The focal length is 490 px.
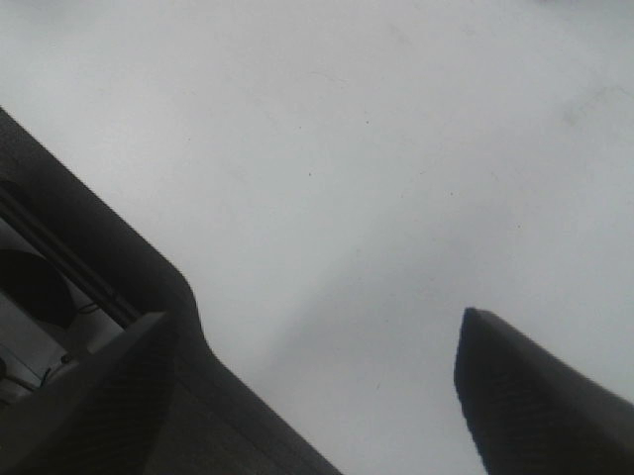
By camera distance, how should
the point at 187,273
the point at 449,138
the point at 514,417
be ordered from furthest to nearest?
the point at 449,138, the point at 187,273, the point at 514,417

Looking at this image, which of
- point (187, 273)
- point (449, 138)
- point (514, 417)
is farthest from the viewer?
point (449, 138)

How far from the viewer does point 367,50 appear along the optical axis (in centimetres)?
34.3

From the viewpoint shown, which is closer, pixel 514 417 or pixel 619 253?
pixel 514 417

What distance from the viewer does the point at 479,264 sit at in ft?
1.116

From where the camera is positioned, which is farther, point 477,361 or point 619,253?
point 619,253

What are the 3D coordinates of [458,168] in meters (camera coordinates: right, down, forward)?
(0.098, -0.035, 0.345)

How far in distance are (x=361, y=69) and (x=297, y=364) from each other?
202mm

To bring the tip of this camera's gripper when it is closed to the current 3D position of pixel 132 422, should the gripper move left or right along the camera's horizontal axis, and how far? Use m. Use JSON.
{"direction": "left", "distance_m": 0.035}

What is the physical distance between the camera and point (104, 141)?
0.311 meters

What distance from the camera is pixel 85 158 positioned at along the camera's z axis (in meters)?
0.308

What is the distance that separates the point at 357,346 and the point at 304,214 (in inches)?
3.65

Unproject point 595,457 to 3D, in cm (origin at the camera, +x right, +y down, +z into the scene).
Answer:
(3.8, 3.3, 6.8)

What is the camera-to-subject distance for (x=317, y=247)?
324mm

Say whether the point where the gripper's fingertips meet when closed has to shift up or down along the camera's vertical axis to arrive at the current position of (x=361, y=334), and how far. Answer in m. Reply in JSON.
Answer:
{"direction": "down", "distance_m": 0.045}

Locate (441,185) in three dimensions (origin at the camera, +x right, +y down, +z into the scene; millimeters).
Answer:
(85, -23, 342)

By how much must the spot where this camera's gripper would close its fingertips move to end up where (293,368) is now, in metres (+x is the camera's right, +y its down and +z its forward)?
(-0.015, 0.064, 0.193)

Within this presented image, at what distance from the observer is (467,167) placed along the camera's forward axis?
34.6 centimetres

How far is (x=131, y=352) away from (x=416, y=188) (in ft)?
0.884

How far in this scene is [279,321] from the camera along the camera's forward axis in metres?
0.316

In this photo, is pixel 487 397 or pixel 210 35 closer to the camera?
pixel 487 397

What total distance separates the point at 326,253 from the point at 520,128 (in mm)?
167

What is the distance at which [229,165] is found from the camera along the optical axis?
320mm

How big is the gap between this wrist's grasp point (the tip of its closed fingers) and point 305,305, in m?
0.201

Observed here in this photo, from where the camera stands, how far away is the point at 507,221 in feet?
1.137

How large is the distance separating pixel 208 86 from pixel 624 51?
1.007 feet

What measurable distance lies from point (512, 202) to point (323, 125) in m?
0.143
